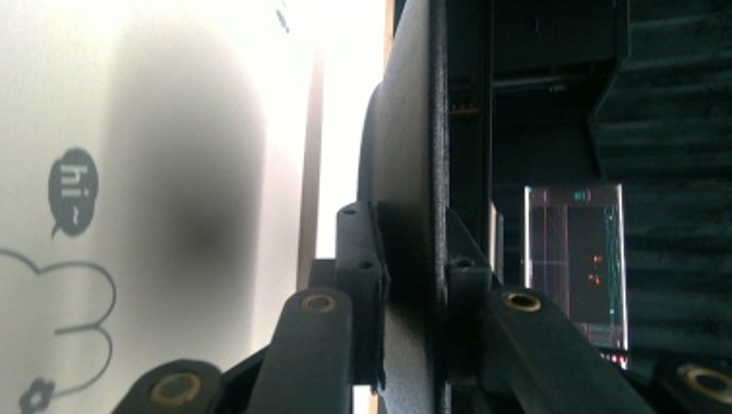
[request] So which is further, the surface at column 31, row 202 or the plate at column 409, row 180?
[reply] The surface at column 31, row 202
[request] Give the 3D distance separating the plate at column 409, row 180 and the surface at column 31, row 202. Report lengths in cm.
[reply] 13.3 centimetres
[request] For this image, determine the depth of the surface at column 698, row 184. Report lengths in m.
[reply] 1.773 metres
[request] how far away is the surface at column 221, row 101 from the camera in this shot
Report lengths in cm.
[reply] 23.0 centimetres
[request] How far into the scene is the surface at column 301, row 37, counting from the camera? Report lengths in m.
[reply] 0.312 metres
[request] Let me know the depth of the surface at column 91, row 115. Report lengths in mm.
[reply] 159 millimetres
